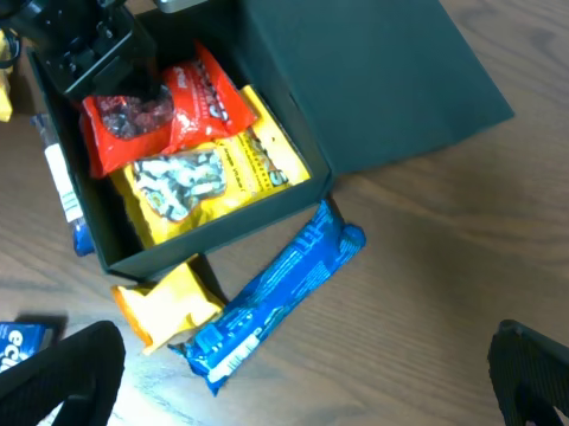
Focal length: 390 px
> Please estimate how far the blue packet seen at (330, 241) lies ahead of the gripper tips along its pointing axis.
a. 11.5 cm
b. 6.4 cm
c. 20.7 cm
c. 20.7 cm
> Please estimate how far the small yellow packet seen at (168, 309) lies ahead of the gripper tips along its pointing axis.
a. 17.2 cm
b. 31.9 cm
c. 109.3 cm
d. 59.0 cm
a. 17.2 cm
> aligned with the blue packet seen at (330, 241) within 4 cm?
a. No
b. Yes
a. No
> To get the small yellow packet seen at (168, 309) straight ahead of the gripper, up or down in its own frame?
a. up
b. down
b. down
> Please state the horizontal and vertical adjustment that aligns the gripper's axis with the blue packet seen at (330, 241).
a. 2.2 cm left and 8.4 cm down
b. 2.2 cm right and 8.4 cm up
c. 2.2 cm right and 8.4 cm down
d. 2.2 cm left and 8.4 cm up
c. 2.2 cm right and 8.4 cm down
